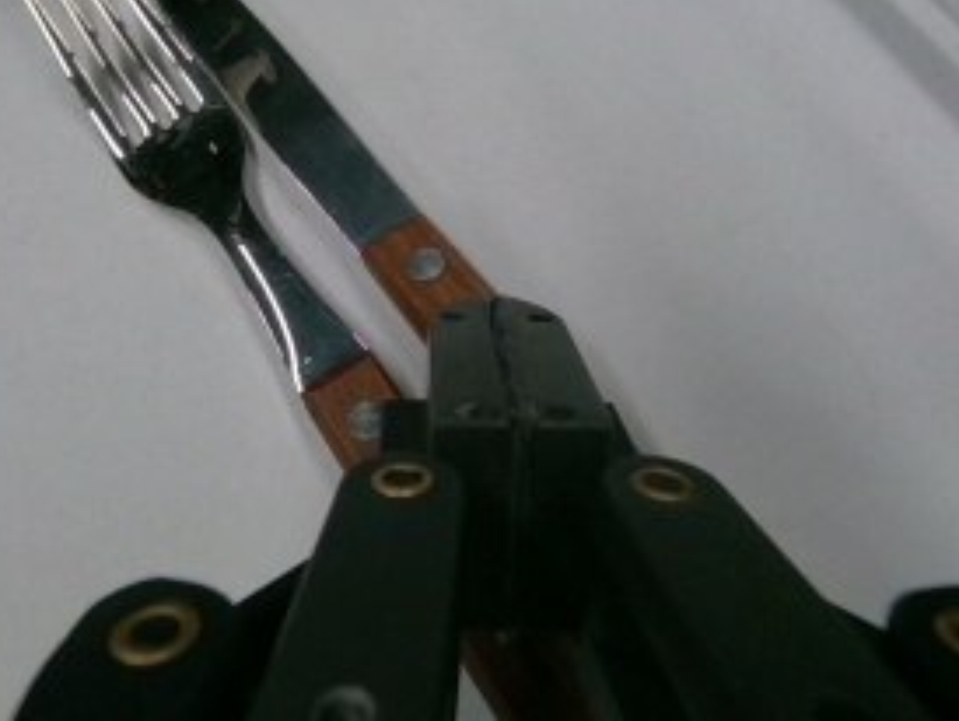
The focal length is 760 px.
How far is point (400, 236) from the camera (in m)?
0.129
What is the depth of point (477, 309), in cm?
9.5
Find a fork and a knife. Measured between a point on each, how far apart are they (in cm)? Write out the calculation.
Fork: at (180, 141), depth ≈ 14.4 cm
Knife: at (425, 274), depth ≈ 10.8 cm
Gap in the image plane ≈ 5.3 cm
Depth gap = 14.4 − 10.8 = 3.6 cm
Straight-line distance = √(gap in the image plane² + depth gap²) = √(5.3² + 3.6²) = 6.4 cm
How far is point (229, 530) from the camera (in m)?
0.114
